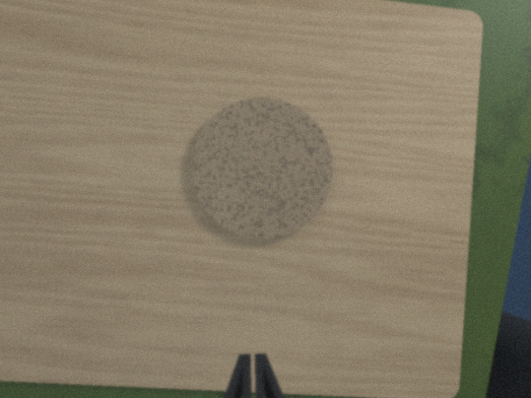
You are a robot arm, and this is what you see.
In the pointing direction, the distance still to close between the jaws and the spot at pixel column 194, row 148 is 7.2 in.
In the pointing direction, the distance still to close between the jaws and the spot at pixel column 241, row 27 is 8.7 in.
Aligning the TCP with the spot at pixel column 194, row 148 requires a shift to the left.
